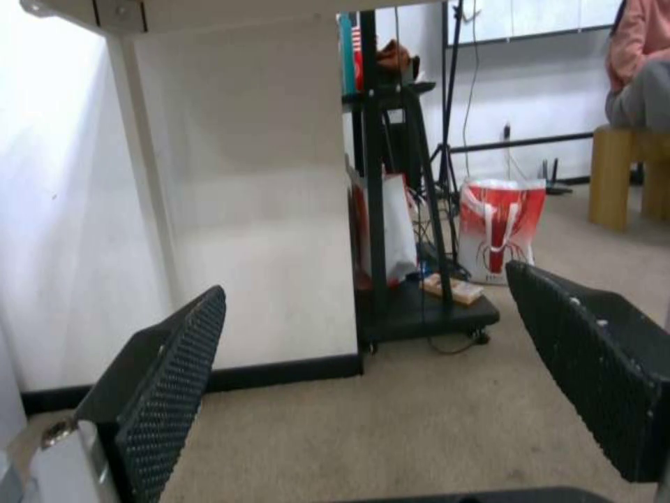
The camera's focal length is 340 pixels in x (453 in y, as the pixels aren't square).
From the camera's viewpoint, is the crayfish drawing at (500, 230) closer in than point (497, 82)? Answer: Yes.
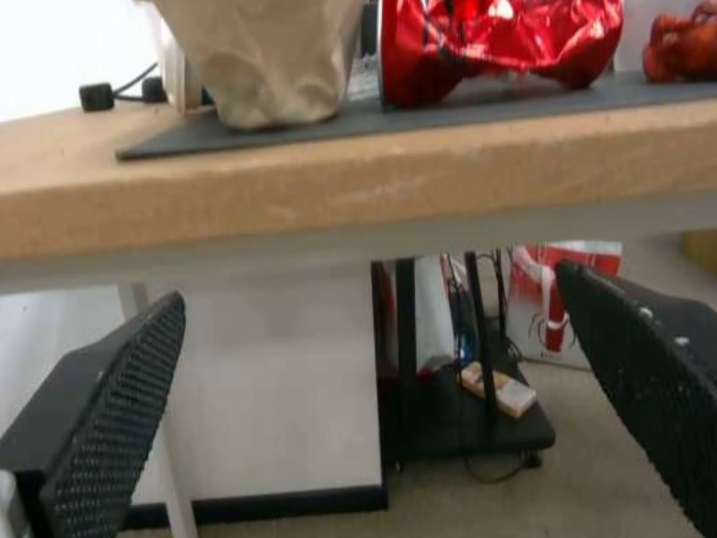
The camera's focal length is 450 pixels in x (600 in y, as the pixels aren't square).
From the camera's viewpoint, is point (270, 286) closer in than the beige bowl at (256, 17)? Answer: No.
